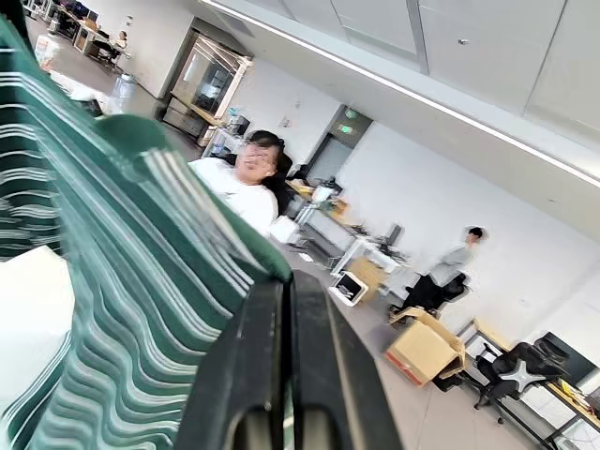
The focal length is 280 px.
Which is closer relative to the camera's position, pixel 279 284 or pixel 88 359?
pixel 279 284

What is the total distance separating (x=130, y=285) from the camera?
113 mm

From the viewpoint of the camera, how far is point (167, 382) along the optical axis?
117 mm

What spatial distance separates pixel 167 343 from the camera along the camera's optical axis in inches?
4.39

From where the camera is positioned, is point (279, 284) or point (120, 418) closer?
point (279, 284)

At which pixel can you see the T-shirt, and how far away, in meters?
(112, 281), 0.118 meters

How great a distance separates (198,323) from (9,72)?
0.127 m

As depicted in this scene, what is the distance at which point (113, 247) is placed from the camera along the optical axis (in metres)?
0.112

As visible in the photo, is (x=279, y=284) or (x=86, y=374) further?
(x=86, y=374)

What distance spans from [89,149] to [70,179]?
0.021 metres

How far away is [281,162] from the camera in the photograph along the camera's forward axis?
1.194m

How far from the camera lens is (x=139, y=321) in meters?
0.115

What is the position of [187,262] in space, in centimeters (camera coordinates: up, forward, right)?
(-0.6, 9.8, -3.8)

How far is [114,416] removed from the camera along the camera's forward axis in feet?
0.446

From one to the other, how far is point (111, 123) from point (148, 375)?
9.9 cm

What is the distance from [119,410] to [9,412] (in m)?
0.162

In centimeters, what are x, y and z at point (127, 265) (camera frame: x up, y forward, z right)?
(-0.8, 11.1, -6.6)

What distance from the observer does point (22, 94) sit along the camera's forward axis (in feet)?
0.372
